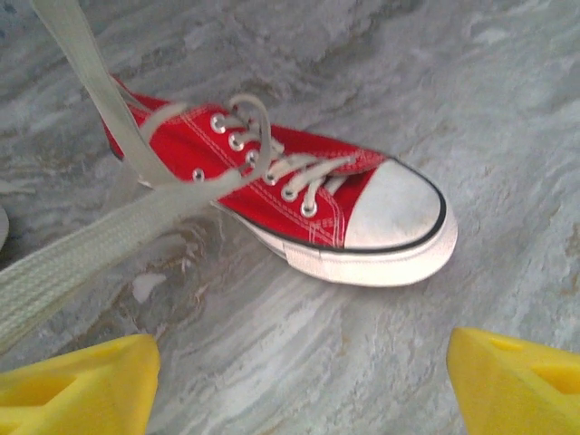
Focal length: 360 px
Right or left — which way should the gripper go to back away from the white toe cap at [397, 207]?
left
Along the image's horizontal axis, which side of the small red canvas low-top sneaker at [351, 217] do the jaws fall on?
left
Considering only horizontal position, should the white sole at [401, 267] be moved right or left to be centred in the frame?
left
